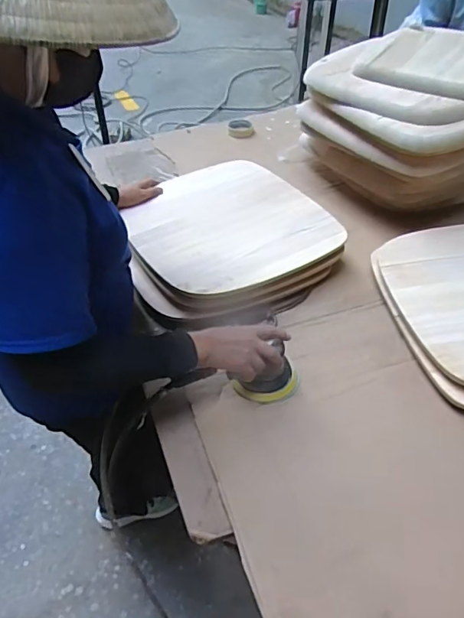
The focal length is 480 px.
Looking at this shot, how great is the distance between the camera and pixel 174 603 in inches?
50.34

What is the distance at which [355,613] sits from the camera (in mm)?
594

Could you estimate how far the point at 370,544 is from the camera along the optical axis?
0.647m

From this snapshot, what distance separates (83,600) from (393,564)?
1012 millimetres

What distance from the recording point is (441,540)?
2.152 feet

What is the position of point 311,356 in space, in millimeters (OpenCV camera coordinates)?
(142, 85, 856)

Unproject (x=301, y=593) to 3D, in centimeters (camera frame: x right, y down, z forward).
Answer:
(8.8, 36.1, 60.8)

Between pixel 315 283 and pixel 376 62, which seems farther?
pixel 376 62

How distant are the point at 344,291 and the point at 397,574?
21.33 inches

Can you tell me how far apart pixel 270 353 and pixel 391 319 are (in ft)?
1.025

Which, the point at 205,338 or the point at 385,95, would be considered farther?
the point at 385,95

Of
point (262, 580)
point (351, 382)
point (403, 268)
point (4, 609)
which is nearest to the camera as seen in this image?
point (262, 580)

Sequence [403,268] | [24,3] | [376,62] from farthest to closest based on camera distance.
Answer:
[376,62] > [403,268] > [24,3]

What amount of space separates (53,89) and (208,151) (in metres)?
0.906

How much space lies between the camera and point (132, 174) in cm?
137.3

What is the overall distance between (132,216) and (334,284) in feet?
1.513

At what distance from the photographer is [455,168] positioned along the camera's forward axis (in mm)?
1075

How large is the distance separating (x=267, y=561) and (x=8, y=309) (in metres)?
0.458

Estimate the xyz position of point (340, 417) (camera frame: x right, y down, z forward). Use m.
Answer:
(0.174, 0.174, 0.770)

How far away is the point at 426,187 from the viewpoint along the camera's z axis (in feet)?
3.624

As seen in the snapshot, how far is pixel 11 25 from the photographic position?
0.416 m

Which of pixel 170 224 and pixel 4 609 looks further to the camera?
pixel 4 609

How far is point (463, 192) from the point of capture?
1.217m
